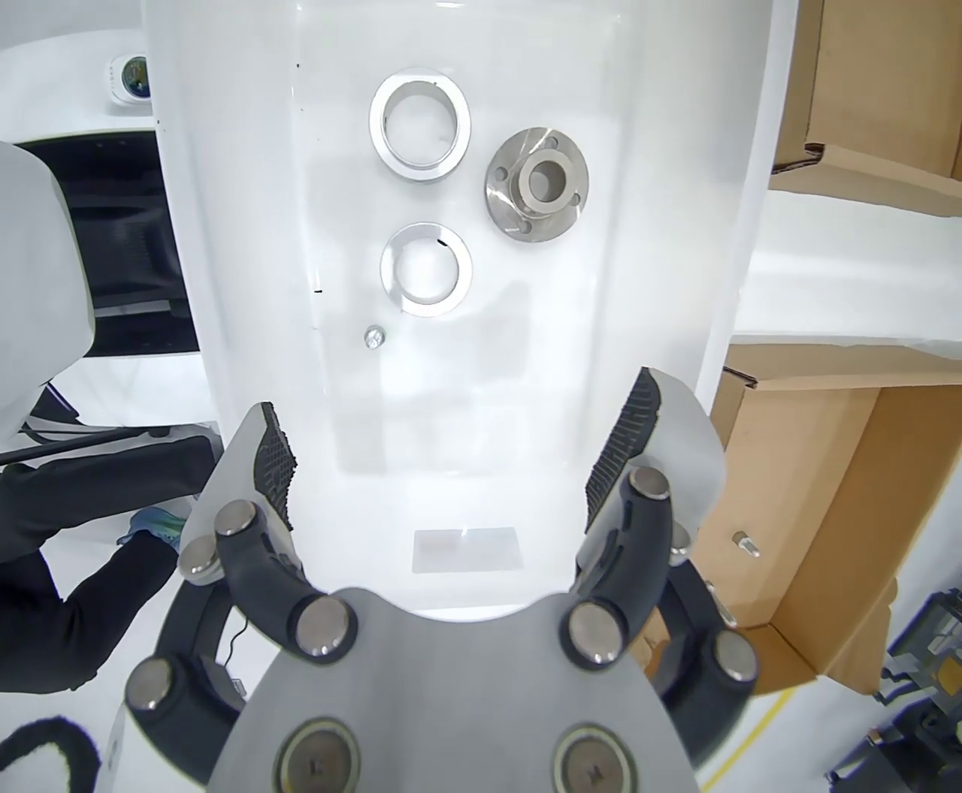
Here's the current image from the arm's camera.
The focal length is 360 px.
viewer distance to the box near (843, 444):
28.2 cm
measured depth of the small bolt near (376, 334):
21.6 cm
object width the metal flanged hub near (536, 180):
5.6 cm
